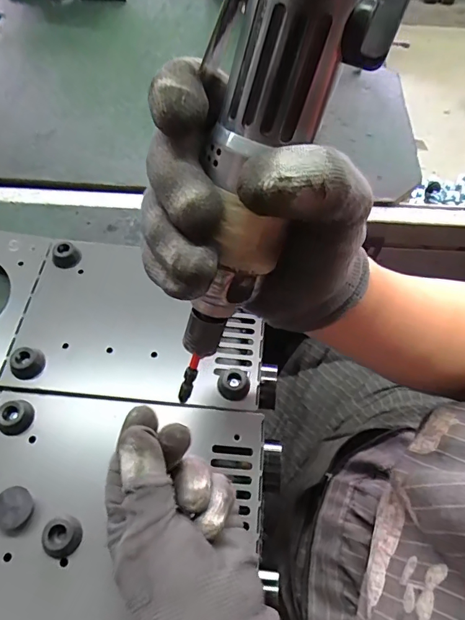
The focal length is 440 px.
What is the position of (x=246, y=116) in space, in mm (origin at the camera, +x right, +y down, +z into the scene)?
(5, -66, 150)

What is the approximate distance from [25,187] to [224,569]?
42.4cm

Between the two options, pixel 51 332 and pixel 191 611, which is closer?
pixel 191 611

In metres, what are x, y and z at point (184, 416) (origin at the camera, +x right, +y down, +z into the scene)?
(-0.037, 0.082, 0.335)

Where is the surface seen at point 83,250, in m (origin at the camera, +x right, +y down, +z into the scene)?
(-0.141, -0.056, 0.413)

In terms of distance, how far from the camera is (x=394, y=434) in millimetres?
413

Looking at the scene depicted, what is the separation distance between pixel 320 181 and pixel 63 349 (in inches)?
11.26

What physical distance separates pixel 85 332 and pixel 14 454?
10.7 cm

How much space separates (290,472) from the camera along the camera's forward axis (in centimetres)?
55.5

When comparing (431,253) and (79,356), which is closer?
(79,356)

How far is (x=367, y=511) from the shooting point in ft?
1.196

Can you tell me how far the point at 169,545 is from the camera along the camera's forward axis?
220mm

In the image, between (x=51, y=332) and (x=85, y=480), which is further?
(x=51, y=332)

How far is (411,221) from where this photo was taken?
0.469 metres

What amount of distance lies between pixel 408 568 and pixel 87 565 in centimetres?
19.9

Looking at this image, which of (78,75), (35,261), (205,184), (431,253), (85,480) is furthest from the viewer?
(78,75)

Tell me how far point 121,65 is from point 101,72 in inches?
1.11

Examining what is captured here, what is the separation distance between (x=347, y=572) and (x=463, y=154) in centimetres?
59.6

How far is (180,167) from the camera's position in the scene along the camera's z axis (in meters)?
0.158

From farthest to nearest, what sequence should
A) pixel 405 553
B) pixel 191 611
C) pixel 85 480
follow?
pixel 85 480, pixel 405 553, pixel 191 611

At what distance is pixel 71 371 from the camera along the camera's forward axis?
1.156 feet

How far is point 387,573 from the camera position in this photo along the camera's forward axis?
0.271m

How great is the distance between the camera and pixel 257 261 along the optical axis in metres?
0.176
